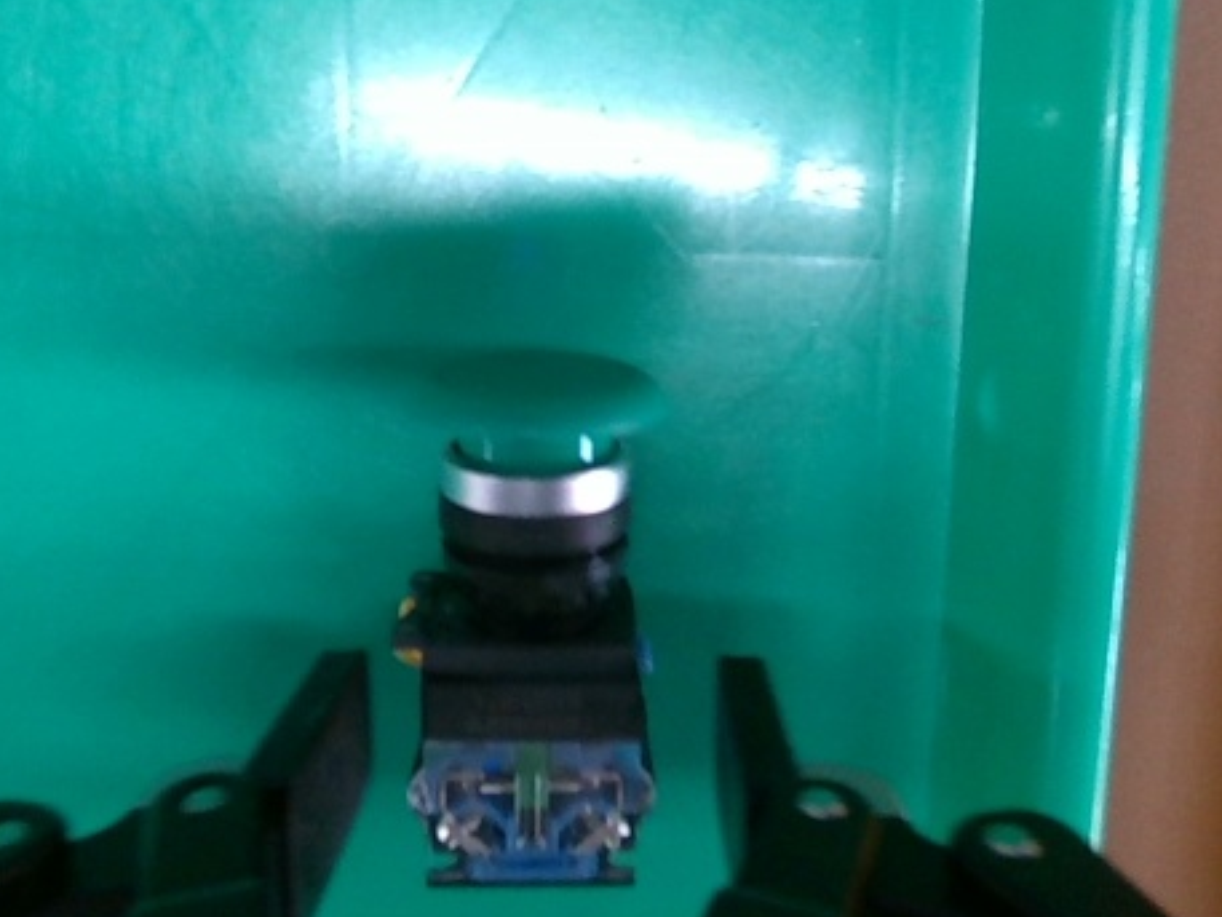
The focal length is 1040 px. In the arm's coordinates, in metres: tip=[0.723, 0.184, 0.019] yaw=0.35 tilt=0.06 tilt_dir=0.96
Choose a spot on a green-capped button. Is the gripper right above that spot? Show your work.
Green-capped button: pixel (533, 637)
Going straight down, the gripper lands at: (548, 712)
Offset right in the image ≈ -0.002 m
Offset up in the image ≈ 0.015 m
Image right, in the arm's axes = (cos(yaw), sin(yaw)) = (cos(0.35), sin(0.35)) = (0.939, 0.343)
Image up, in the arm's axes = (-sin(yaw), cos(yaw)) = (-0.343, 0.939)
Move = offset right × image right + offset up × image up = -0.002 × (0.939, 0.343) + 0.015 × (-0.343, 0.939) = (-0.007, 0.013) m
Goal = tip + move = (0.723, 0.184) + (-0.007, 0.013) = (0.716, 0.197) m
Distance to move = √((-0.007)² + 0.013²) = 0.015 m
Lined up (within 0.02 m)? 0.015 < 0.02, so yes
